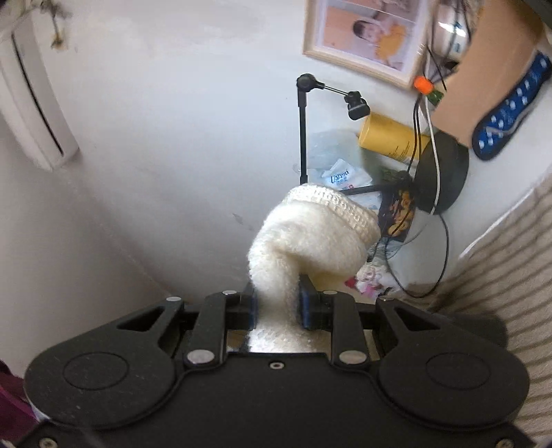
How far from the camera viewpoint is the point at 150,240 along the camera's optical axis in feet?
5.297

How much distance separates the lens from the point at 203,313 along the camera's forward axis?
81mm

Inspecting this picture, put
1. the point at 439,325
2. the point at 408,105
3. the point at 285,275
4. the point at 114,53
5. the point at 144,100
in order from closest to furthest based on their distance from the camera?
the point at 439,325 < the point at 285,275 < the point at 408,105 < the point at 114,53 < the point at 144,100

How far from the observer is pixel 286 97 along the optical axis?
556 mm

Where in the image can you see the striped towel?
(511, 276)

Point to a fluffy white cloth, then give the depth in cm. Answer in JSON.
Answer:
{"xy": [311, 238], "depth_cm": 13.4}

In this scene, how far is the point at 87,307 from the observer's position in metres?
1.709

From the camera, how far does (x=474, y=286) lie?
0.790 ft

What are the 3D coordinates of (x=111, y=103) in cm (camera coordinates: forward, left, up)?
(69.8, 58.9, 42.5)

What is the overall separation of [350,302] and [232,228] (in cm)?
109.9

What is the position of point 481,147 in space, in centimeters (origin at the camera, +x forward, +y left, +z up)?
(27.3, -29.6, 11.0)

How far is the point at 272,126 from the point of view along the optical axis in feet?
2.115

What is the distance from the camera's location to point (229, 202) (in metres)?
1.000

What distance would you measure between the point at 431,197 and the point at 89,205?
198.6cm

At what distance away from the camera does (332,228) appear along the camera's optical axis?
0.454 feet

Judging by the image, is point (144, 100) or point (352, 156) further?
point (144, 100)

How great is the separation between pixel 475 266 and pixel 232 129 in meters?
0.661

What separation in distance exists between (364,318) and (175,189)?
1.062 meters

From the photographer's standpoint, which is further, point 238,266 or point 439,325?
point 238,266
